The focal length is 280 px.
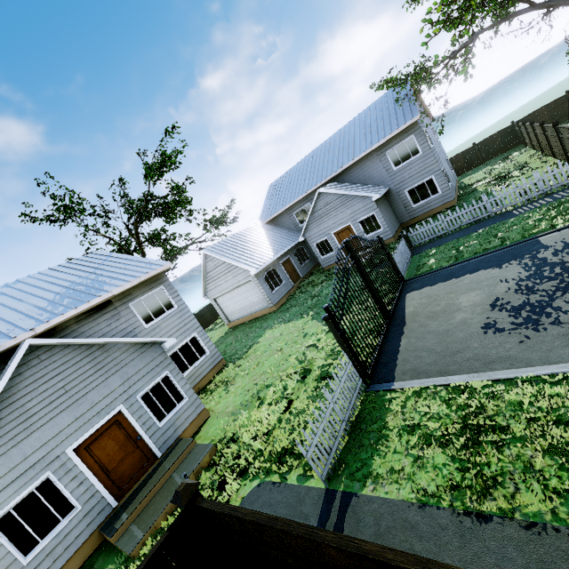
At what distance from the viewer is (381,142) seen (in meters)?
19.4

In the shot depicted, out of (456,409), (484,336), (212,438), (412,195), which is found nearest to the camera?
(456,409)

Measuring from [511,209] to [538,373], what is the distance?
11.3 metres

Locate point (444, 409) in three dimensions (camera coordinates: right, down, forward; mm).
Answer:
(3347, 2605, 5934)

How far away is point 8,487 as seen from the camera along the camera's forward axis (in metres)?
7.01

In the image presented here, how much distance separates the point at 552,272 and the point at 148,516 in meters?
12.9

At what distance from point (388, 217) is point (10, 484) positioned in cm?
2142

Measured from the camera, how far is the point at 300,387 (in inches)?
392

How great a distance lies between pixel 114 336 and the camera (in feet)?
40.8

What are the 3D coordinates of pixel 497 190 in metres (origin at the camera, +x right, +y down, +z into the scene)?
(12.88, -5.67, 17.20)

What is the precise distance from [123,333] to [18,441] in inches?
223

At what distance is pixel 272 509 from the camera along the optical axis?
6.04 meters

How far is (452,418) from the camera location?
5.58m

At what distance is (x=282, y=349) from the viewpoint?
1341 centimetres

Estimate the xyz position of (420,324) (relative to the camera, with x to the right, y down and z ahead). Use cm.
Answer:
(448, 130, 934)

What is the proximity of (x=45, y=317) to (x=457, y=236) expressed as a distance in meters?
18.5

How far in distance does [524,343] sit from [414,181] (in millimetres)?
16559

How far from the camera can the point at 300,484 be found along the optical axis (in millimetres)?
6184

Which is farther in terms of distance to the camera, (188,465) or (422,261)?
(422,261)

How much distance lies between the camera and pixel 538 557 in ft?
11.0

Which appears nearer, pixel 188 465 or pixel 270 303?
pixel 188 465

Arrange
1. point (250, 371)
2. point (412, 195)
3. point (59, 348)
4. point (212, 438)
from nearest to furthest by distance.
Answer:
point (59, 348) < point (212, 438) < point (250, 371) < point (412, 195)

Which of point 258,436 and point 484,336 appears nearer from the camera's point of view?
point 484,336
